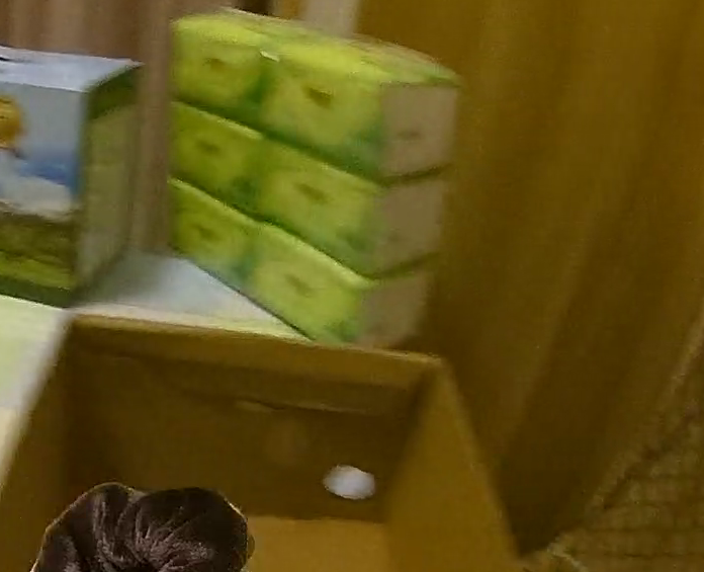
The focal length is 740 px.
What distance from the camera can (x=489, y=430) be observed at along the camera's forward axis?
0.944 m

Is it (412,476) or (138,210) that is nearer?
(412,476)

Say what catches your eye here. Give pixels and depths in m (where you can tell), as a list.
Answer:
- cardboard box (245, 418): 0.437 m
- dark velvet scrunchie (154, 550)

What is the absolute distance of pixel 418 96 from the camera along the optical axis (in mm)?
579

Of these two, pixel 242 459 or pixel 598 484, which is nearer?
pixel 242 459

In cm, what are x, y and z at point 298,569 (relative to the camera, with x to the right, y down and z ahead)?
(-2.9, 17.2, 44.2)

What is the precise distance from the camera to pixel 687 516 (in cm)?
75.7

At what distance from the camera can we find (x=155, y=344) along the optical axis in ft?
1.341

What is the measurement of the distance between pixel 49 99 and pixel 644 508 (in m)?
0.758

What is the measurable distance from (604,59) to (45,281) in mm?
606

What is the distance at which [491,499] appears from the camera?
338 millimetres

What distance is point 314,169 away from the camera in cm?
63.1

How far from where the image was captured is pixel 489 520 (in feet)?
1.092

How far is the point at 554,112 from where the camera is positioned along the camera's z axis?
0.773 meters

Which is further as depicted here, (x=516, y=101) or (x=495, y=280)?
(x=495, y=280)

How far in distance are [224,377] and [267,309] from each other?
0.293m

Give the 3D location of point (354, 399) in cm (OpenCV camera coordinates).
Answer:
(0.2, 6.5, 44.0)

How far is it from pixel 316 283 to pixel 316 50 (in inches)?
7.94
